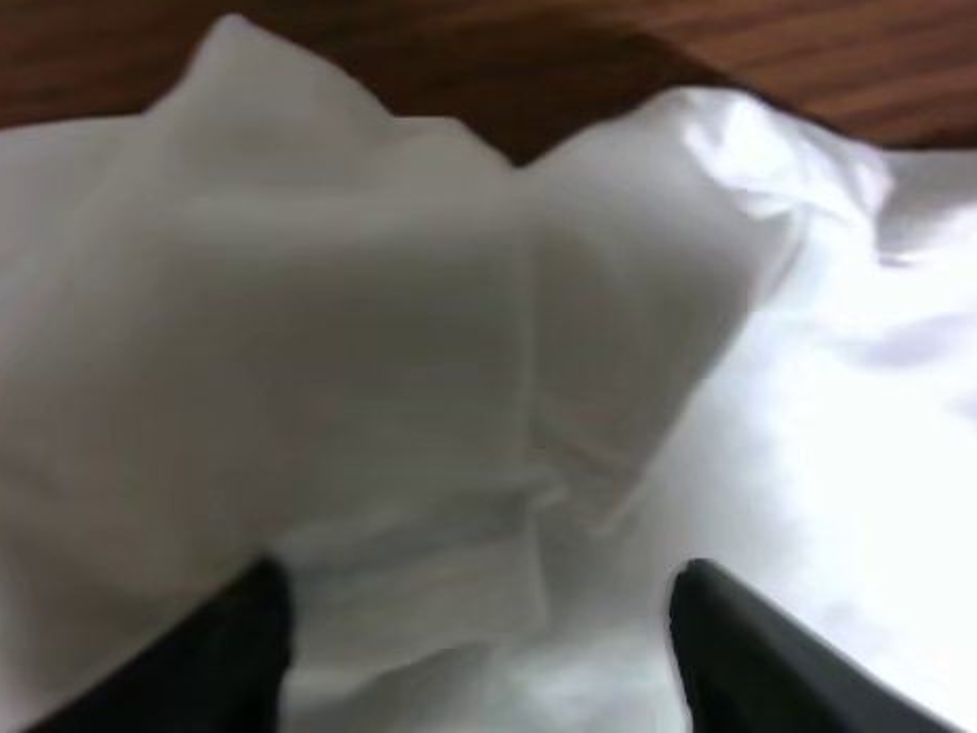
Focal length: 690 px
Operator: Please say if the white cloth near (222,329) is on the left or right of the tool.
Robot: left
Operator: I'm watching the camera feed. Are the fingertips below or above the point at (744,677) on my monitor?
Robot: above
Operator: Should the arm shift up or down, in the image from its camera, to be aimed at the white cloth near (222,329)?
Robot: up
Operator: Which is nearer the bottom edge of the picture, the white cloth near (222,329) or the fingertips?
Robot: the fingertips
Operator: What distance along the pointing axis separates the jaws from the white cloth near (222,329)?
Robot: approx. 0.8 inches
